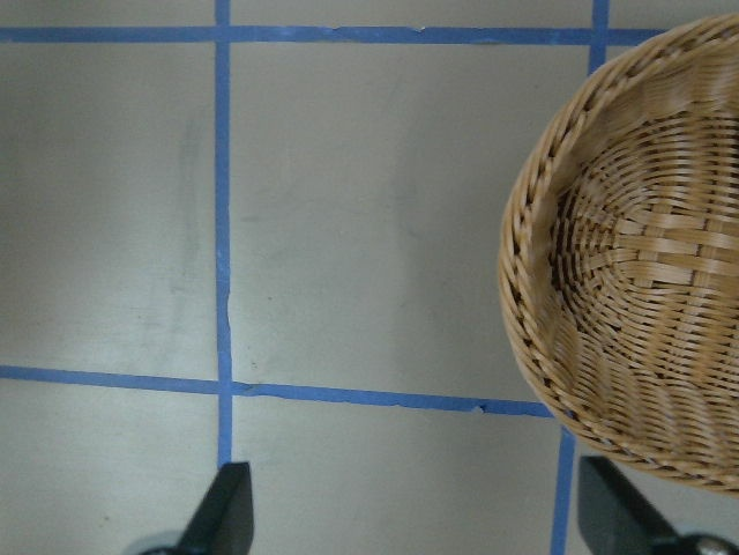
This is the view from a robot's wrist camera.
Which way and how far, on each of its three axes, should the hand travel to reach the basket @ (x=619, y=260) in centimeters? A rough figure will do. Say it as you would aloud. Answer: Right: fourteen centimetres; up: five centimetres; forward: eighteen centimetres
